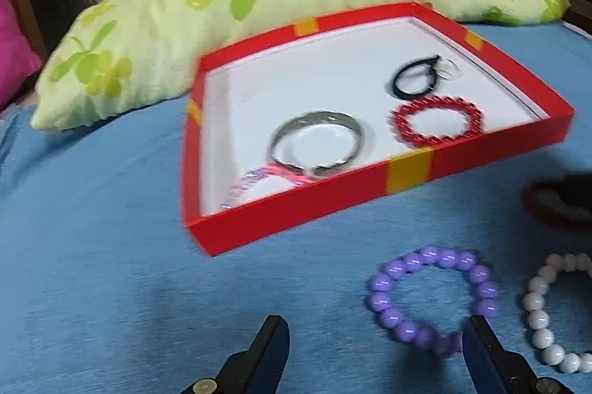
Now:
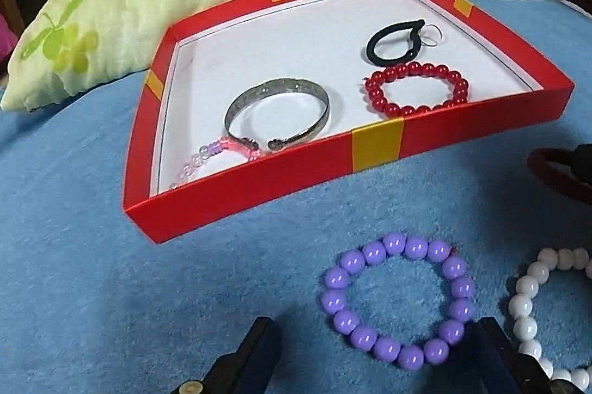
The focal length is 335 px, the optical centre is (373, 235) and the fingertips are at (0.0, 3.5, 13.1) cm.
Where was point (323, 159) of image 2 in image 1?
[362, 183]
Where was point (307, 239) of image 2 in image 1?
[353, 251]
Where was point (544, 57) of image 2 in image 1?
[549, 88]
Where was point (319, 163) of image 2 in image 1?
[358, 187]
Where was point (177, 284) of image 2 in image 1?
[233, 292]
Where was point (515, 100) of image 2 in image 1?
[524, 128]
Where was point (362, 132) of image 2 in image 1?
[396, 161]
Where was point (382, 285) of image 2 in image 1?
[419, 288]
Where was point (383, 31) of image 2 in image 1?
[404, 67]
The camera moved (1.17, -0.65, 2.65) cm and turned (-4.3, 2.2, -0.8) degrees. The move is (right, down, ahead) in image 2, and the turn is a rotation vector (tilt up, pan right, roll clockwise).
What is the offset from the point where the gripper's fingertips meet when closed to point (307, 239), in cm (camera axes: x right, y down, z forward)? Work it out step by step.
Same point in image 1: (353, 251)
Lens distortion: small
With the camera's turn undone = (353, 251) rotated by (4.3, -2.2, 0.8) degrees = (340, 225)
Parallax in x = 340 - 307 = 33 px
Pixels from centre = 340 - 373 = -33 px
Depth = (focal length · move right - pixels from centre · move ahead) / parallax = (335 · 1.17 - (-33) · 2.65) / 33 = (391.95 - (-87.45)) / 33 = 479.4 / 33 = 14.5 cm
Right of the camera = (x - centre x) · depth / focal length = (307 - 373) · 14.5 / 335 = -2.9 cm
Down from the camera = (y - centre y) · depth / focal length = (239 - 235) · 14.5 / 335 = 0.2 cm
Offset = (right, down, depth) - fingertips = (-2.9, 0.2, 14.5) - (0.0, 3.5, 13.1) = (-2.9, -3.3, 1.4) cm
Would closing now pinch that exact spot? no
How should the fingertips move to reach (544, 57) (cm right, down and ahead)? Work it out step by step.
Same point in image 1: (549, 88)
Lens distortion: too large to triangulate
Depth ≈ 18.3 cm
Right of the camera ≈ 11.7 cm
Down from the camera ≈ -12.2 cm
Offset = (right, down, depth) - fingertips = (11.7, -12.2, 18.3) - (0.0, 3.5, 13.1) = (11.7, -15.7, 5.2) cm
Would closing now pinch that exact spot? no
